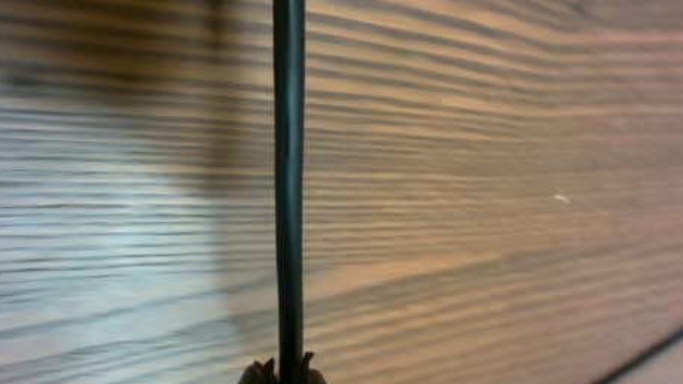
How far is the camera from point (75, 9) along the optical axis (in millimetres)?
85

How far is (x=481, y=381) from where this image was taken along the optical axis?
0.215 meters

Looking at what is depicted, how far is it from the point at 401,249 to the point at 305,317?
0.037 meters

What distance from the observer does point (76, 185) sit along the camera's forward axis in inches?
3.98

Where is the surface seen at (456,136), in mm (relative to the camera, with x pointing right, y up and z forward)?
(31, 15, 138)

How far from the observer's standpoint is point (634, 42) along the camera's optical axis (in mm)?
146

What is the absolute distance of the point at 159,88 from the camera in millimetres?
98

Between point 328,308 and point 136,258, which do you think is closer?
point 136,258

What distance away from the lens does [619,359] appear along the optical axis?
0.256 m

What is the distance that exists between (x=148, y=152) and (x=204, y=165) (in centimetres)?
1.3

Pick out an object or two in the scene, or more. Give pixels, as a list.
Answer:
- cable (287, 143)

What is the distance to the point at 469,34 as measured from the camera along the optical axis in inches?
4.83

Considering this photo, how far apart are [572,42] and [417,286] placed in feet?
0.279

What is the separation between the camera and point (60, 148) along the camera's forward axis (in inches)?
3.78

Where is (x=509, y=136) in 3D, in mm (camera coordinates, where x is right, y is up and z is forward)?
(48, 16, 146)

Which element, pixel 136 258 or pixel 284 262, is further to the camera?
pixel 136 258

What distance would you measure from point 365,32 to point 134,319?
9.5 centimetres

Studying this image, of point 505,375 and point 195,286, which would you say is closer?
point 195,286
